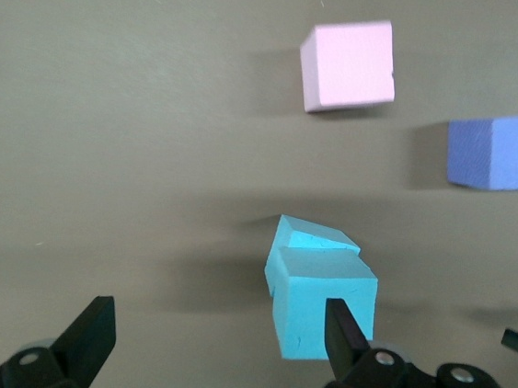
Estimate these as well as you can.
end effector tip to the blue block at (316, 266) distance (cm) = 11.3
